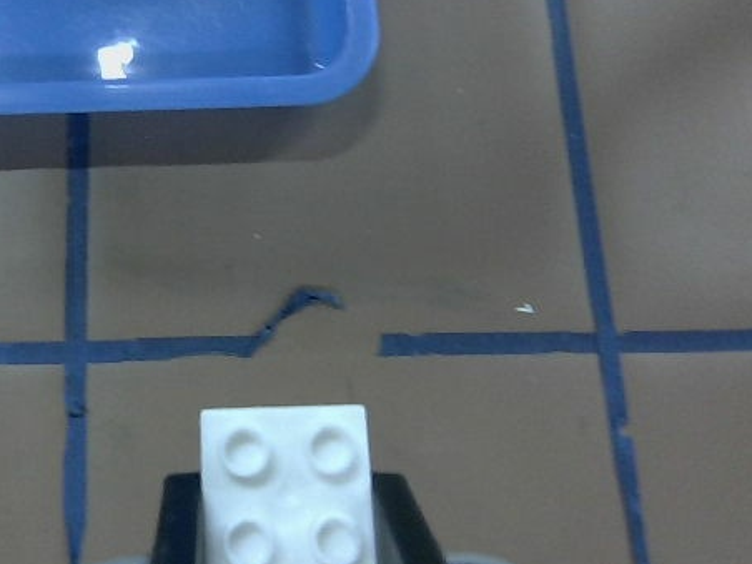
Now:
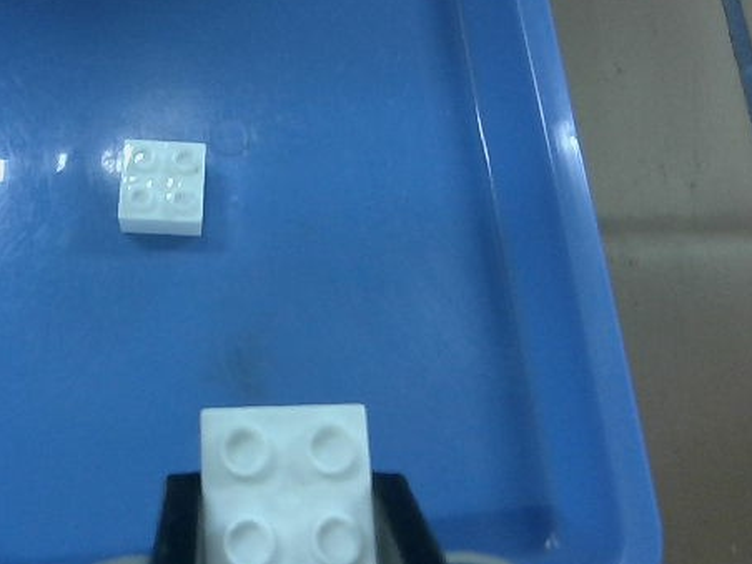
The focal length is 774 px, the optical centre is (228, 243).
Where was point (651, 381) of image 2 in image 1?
out of view
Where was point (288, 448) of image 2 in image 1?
moved
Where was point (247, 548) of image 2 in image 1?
moved
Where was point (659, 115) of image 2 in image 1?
out of view
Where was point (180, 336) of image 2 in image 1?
out of view
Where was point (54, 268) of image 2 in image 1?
out of view
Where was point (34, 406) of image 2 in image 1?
out of view
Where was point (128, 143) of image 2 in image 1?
out of view
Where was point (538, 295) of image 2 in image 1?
out of view
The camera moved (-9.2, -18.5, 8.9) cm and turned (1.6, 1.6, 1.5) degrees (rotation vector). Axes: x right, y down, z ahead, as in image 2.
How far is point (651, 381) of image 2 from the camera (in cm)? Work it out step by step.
Match in image 1: out of view, so can't triangulate
Depth ≈ 30.5 cm
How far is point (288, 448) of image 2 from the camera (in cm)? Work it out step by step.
Match in image 1: it moved, so can't triangulate
Depth ≈ 14.6 cm
